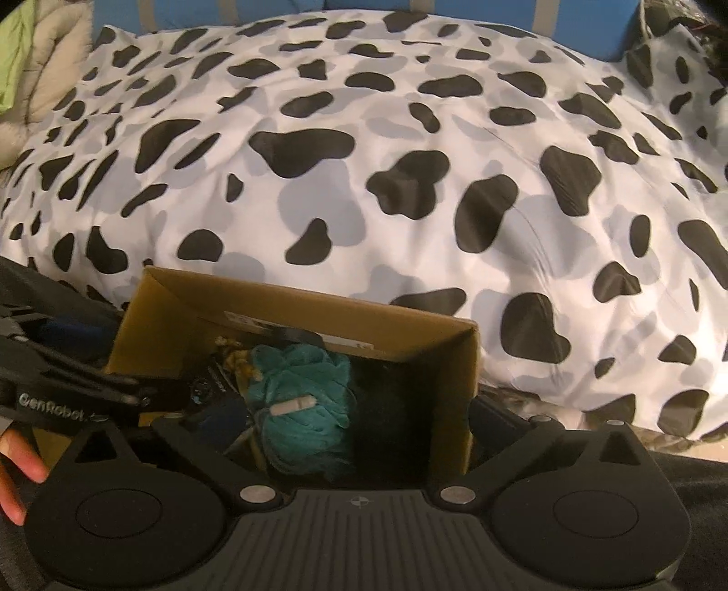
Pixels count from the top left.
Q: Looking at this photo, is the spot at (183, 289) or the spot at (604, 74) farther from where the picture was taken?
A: spot at (604, 74)
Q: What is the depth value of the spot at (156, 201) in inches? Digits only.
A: 10.7
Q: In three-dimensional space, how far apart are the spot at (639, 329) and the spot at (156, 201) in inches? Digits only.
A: 17.8
